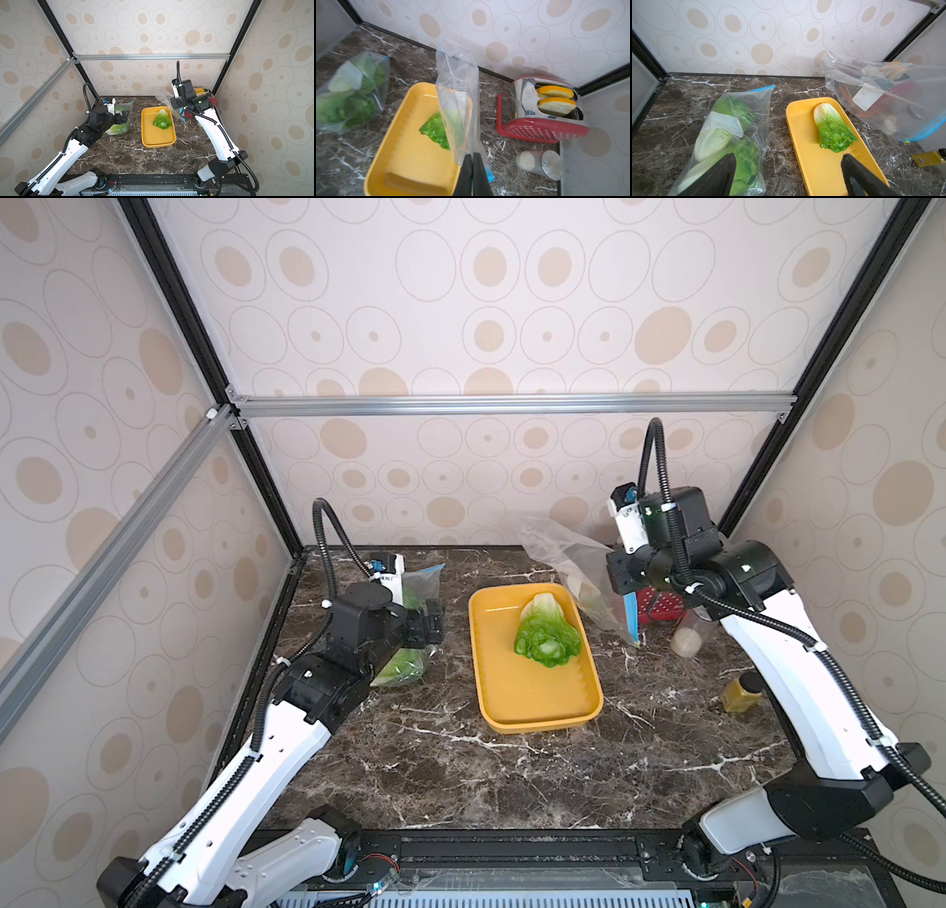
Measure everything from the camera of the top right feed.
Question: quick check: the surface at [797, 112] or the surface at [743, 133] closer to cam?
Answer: Of the surface at [797, 112] and the surface at [743, 133], the shallower in depth is the surface at [743, 133].

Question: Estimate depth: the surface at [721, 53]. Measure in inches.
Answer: The surface at [721, 53] has a depth from the camera of 19.1 inches.

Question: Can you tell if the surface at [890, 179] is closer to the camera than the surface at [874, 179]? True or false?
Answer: False.

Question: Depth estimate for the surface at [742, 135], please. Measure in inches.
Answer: From the lens, the surface at [742, 135] is about 11.9 inches away.

